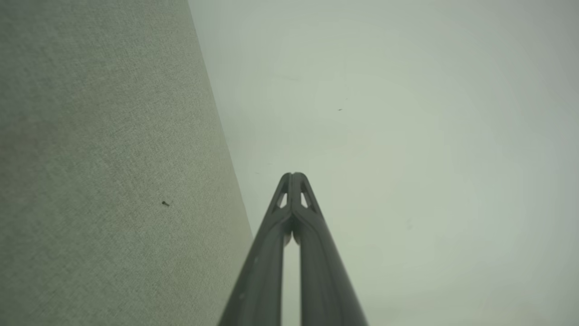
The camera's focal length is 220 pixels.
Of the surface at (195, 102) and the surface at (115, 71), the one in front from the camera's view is the surface at (115, 71).
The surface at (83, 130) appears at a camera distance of 5.2in.
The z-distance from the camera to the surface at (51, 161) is 4.5in.
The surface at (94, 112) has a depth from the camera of 5.5in.
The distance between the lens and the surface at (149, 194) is 6.6in.
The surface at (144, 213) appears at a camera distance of 6.4in.
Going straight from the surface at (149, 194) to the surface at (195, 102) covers 5.1in.
